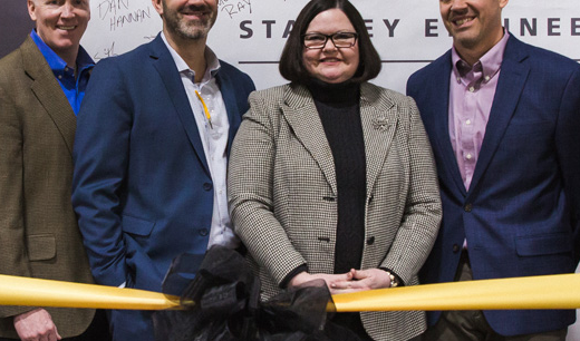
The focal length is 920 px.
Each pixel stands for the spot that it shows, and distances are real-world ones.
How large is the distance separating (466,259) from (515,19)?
0.95m

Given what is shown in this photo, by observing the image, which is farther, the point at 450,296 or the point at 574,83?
the point at 574,83

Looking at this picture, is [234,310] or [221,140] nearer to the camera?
[234,310]

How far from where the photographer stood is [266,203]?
230cm

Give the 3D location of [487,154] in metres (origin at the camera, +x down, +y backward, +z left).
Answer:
(-0.04, -2.37, -0.50)

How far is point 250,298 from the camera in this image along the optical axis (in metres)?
2.02

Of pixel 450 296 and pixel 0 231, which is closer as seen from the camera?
pixel 450 296

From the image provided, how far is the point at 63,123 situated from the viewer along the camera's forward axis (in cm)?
247

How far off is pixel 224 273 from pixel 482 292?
555mm

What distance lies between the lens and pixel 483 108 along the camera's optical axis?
8.07ft

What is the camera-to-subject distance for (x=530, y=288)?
190 centimetres

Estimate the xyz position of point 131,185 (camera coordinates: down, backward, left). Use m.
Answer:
(0.04, -2.36, 0.41)

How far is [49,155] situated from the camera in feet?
7.97

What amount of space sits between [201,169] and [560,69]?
3.19 ft

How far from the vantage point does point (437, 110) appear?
249 cm

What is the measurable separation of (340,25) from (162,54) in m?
0.47

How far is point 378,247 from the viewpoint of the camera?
7.48 feet

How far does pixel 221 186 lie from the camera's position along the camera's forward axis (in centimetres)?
241

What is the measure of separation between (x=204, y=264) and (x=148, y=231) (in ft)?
1.15

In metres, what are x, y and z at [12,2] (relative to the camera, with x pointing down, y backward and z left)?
(-0.55, -3.03, 0.91)

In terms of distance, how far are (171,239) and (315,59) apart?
1.94 ft
